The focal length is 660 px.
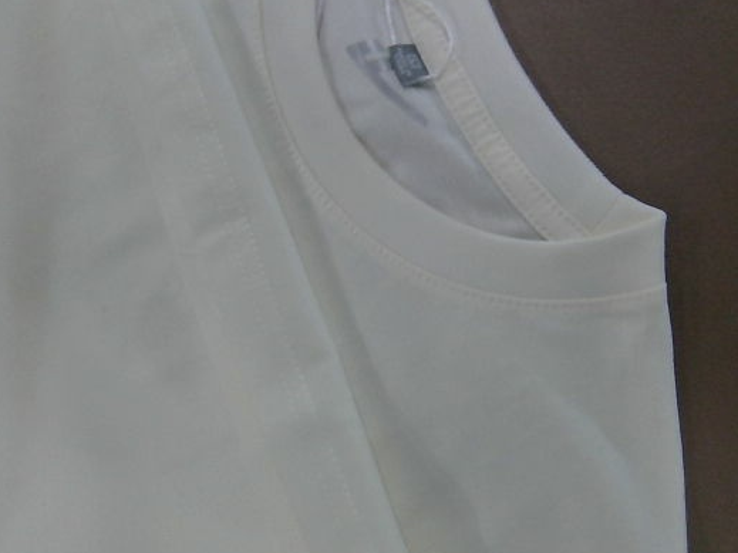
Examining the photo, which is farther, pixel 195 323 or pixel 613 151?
pixel 195 323

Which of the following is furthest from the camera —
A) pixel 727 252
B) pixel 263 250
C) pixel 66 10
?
pixel 66 10

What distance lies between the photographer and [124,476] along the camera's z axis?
0.808ft

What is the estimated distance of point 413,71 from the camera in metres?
0.225

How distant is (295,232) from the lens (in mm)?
231

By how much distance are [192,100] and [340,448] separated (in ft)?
0.445

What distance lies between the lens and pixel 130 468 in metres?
0.246

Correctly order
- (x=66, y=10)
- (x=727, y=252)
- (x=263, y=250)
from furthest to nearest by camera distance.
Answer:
(x=66, y=10)
(x=263, y=250)
(x=727, y=252)

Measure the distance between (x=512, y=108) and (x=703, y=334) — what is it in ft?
0.315

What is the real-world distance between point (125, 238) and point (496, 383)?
144 millimetres

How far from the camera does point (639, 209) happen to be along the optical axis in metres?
0.208

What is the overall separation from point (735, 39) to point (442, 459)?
0.167m

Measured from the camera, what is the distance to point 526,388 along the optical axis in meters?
0.214

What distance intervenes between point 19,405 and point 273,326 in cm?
10.7

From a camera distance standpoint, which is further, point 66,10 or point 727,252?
point 66,10

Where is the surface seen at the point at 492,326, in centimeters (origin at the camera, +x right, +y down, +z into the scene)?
(4.1, 1.7, 21.7)

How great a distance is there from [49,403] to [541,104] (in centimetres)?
21.0

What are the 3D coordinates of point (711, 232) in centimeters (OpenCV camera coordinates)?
(10.9, -1.4, 20.5)

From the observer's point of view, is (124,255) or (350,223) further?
(124,255)

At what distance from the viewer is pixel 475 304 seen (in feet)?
0.717

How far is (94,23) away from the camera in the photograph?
0.252m

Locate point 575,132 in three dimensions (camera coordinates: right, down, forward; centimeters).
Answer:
(6.8, -4.8, 21.5)

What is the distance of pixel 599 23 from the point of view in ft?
0.701
